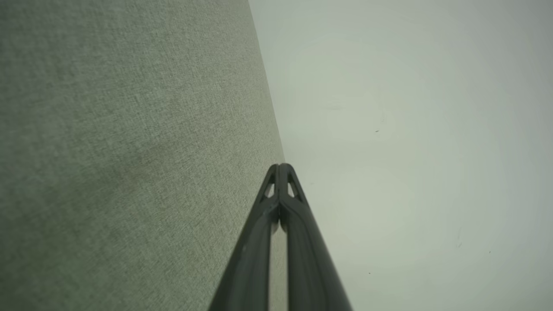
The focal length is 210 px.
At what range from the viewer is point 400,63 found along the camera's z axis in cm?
33.4

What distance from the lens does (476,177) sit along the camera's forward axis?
0.36 metres

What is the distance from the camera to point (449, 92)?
33.3 centimetres

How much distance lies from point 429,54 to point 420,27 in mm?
43

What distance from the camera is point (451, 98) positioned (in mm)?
335

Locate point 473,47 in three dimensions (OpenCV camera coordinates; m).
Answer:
(0.303, -0.176, 0.298)

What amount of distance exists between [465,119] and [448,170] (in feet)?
0.31

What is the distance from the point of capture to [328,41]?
1.162 ft

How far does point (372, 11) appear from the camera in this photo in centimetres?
31.6

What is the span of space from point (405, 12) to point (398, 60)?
0.222 feet

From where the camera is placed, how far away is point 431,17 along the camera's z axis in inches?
11.81

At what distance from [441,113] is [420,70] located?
84 mm

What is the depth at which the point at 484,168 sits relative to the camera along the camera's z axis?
1.146 ft

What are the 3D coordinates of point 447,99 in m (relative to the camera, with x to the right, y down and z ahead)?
(0.289, -0.107, 0.337)

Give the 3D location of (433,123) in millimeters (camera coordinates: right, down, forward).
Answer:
(276, -70, 354)

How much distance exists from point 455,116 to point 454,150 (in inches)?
2.30

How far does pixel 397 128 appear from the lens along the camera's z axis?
37.3 centimetres

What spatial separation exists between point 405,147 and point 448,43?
0.17 meters
